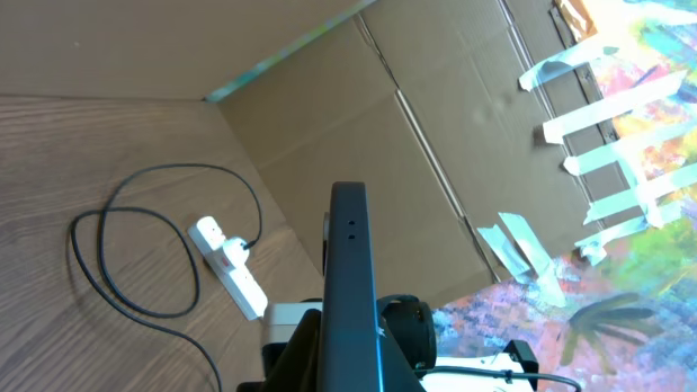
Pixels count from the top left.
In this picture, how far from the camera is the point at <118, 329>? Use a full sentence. The camera is separated from the point at <118, 329> by 44.1 centimetres.
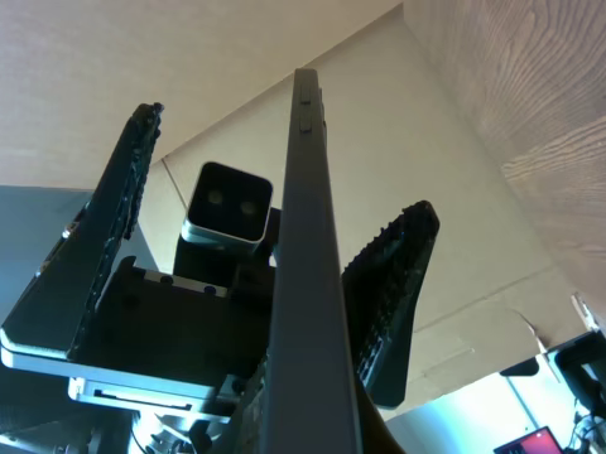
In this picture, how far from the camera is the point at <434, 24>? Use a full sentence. The camera is separated from the point at <434, 24> by 67.3 centimetres.
